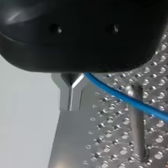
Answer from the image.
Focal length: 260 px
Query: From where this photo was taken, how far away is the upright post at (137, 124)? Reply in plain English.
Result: About 0.231 metres from the camera.
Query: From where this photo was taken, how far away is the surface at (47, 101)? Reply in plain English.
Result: About 0.389 metres from the camera.
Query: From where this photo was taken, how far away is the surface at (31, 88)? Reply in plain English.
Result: About 0.413 metres from the camera.
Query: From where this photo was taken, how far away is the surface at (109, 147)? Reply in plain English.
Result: About 0.327 metres from the camera.
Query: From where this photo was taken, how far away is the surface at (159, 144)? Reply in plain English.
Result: About 0.318 metres from the camera.
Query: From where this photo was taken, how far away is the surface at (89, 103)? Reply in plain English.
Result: About 0.366 metres from the camera.
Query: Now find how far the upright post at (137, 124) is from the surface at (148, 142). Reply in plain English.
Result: Just about 0.101 metres.
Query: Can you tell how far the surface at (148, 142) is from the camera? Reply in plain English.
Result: 0.321 metres or so.
